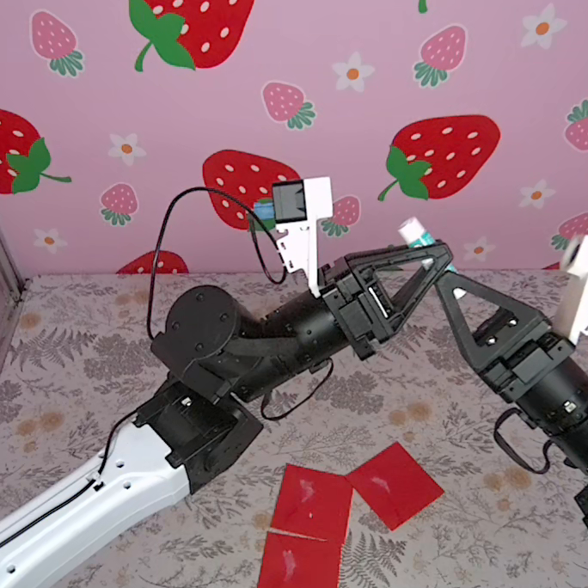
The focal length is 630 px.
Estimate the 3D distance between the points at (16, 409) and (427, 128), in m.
0.820
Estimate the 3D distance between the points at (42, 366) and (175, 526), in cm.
39.7
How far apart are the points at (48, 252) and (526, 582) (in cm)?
100.3
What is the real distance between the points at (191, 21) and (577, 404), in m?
0.747
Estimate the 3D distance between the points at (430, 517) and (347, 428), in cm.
19.1
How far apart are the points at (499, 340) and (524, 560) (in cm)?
53.7
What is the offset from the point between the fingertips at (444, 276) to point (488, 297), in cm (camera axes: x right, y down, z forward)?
3.1, 1.9, -1.7
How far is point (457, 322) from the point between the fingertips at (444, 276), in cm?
4.1
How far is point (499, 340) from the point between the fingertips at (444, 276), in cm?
6.8
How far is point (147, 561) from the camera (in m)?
0.891
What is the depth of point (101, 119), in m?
1.013
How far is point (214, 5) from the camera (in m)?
0.893
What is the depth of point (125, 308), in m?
1.196
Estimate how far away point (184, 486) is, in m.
0.495
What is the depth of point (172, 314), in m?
0.457
